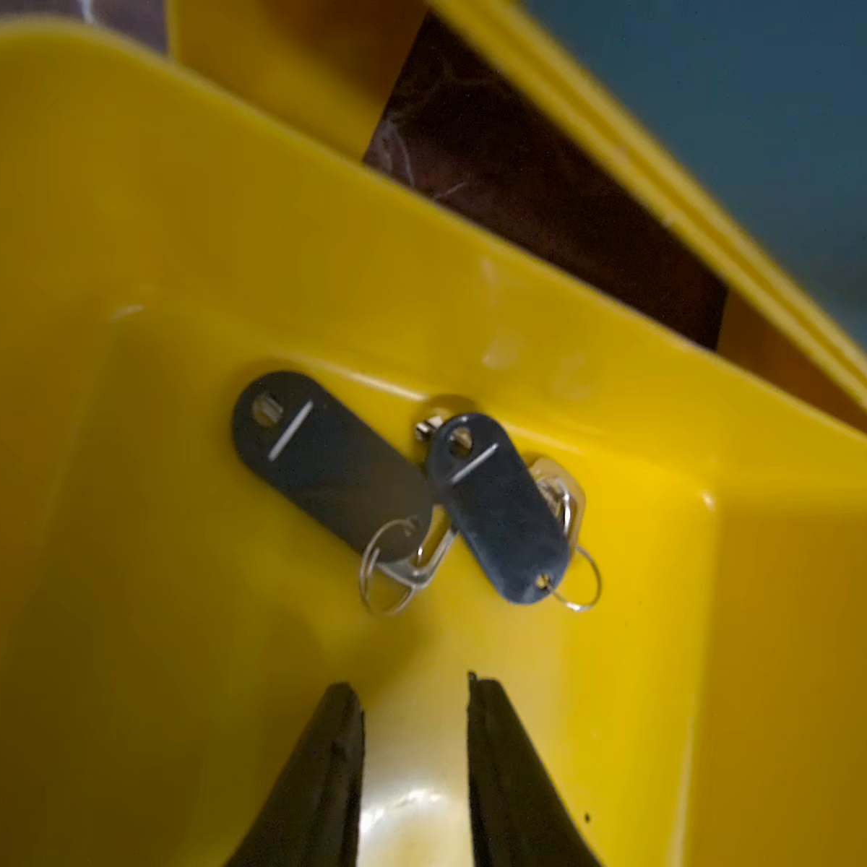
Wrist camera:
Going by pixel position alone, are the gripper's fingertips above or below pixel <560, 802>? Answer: above
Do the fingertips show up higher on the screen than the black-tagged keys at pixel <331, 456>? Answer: no
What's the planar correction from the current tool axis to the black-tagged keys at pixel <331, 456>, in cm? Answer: 1.8cm left / 3.6cm up
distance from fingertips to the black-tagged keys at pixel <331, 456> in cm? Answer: 4.9cm
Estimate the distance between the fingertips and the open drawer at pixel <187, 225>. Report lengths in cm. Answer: 8.9cm
